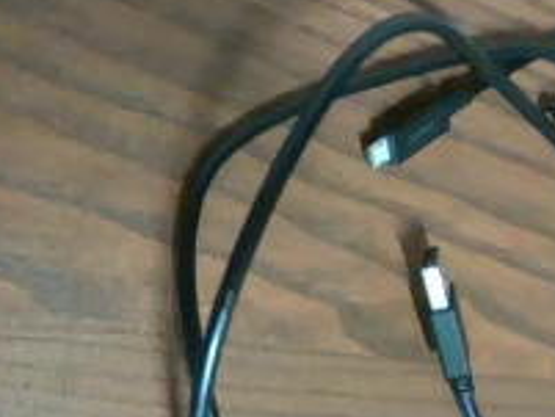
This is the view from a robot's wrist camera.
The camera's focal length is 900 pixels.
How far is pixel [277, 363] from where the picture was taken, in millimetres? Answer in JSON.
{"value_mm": 222}
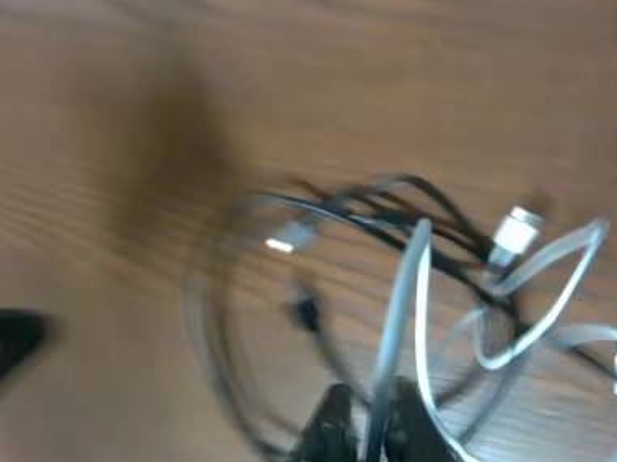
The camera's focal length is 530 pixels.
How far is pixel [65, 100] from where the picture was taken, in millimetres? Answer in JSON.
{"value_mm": 505}
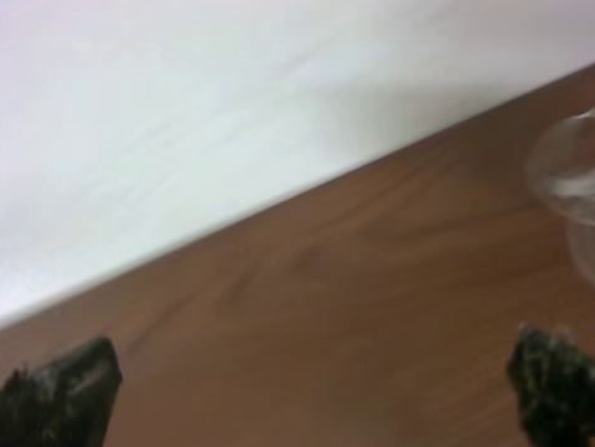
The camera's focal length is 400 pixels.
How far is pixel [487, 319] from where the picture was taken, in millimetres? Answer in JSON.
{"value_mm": 311}
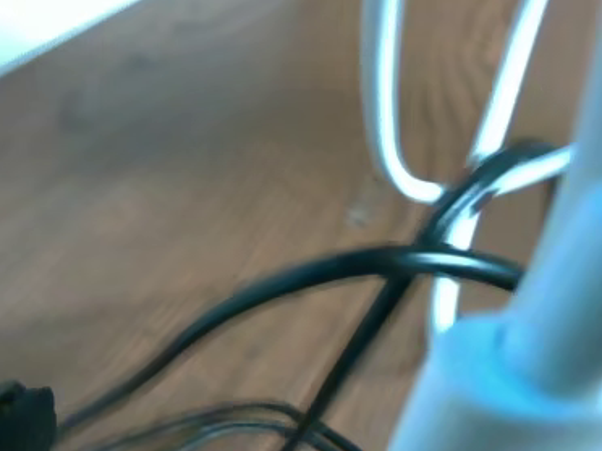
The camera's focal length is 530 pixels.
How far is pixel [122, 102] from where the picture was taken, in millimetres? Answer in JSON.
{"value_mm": 404}
